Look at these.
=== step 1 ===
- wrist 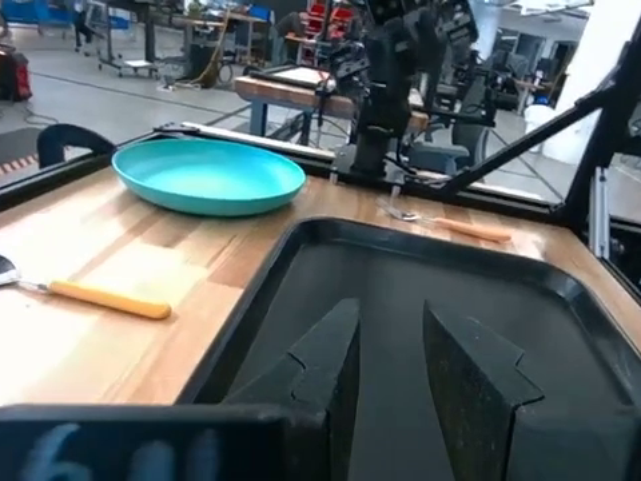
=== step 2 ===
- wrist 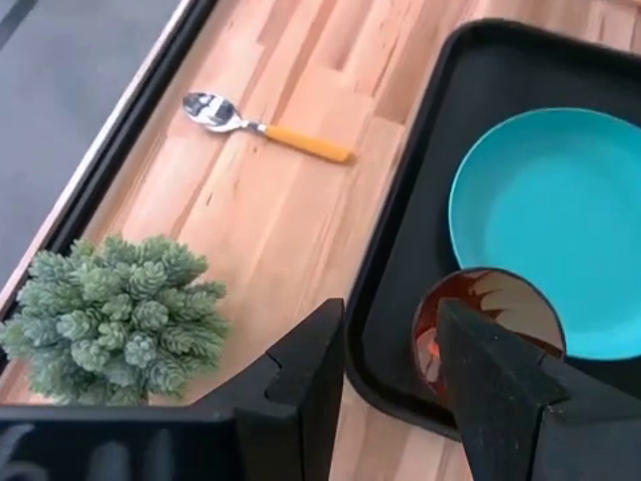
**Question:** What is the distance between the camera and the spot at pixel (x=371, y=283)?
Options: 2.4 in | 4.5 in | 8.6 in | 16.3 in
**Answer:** 16.3 in

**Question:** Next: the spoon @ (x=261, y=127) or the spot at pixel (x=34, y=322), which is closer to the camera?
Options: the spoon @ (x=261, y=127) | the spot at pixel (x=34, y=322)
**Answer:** the spot at pixel (x=34, y=322)

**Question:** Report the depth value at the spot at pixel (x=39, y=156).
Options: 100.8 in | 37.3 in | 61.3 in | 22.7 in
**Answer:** 61.3 in

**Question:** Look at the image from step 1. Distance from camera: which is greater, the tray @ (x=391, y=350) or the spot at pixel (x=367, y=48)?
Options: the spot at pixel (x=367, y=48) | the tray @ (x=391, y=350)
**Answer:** the spot at pixel (x=367, y=48)

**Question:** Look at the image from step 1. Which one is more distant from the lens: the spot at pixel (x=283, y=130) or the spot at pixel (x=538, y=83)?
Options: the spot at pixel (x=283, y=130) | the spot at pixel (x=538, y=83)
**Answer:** the spot at pixel (x=538, y=83)

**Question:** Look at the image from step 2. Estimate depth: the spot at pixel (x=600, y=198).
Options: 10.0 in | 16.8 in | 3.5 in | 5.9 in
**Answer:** 16.8 in

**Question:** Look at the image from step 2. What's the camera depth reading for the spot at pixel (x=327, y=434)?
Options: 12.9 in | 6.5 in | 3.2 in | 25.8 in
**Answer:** 3.2 in

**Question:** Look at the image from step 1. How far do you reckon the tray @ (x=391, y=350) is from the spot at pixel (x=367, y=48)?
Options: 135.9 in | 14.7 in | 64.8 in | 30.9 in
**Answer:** 14.7 in

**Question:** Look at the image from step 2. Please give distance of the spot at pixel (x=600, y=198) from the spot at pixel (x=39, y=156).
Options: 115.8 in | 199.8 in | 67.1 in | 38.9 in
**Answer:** 67.1 in

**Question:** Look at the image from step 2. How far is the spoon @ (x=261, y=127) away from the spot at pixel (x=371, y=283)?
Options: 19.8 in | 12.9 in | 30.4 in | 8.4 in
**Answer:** 8.4 in

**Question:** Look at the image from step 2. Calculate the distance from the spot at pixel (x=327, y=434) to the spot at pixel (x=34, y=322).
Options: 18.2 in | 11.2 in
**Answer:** 11.2 in

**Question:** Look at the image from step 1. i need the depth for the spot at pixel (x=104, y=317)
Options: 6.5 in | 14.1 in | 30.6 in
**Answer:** 14.1 in

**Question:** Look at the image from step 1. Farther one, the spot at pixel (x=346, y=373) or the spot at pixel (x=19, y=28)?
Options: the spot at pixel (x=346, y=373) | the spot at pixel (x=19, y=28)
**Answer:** the spot at pixel (x=19, y=28)

